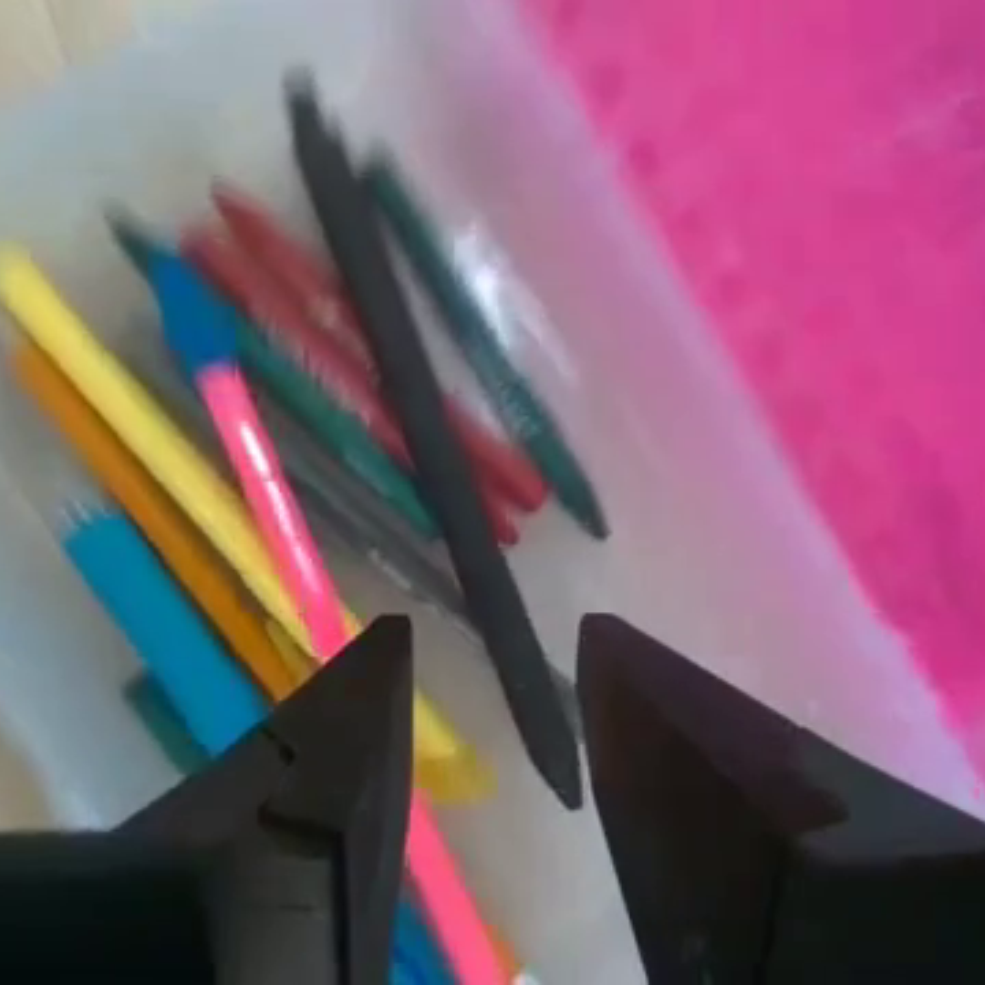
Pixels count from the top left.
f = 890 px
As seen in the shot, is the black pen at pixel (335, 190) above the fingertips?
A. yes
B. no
A
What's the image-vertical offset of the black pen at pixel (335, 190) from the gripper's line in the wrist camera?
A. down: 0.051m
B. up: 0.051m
B
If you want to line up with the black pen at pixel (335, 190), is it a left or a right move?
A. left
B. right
A
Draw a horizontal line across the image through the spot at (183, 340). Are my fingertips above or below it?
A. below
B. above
A
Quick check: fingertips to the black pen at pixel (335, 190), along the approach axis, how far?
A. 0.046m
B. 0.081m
B
